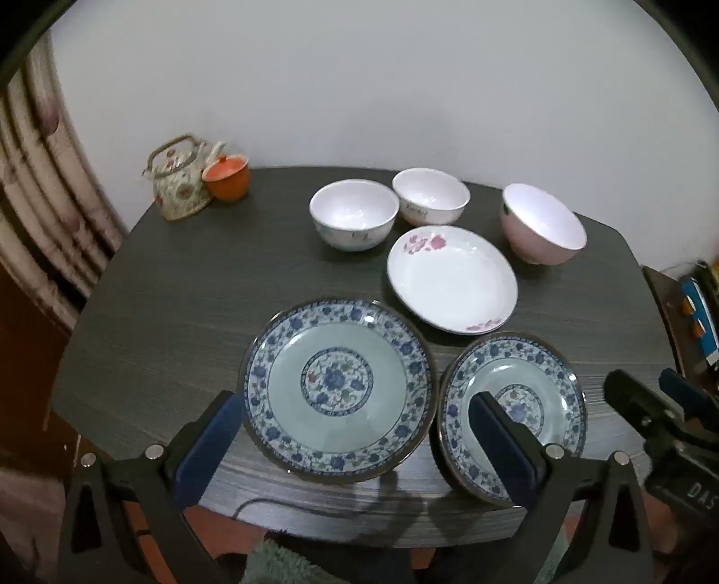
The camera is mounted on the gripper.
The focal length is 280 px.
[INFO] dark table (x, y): 180,315
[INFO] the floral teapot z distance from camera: 39 centimeters
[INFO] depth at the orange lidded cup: 40 centimeters
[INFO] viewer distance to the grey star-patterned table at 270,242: grey star-patterned table not visible
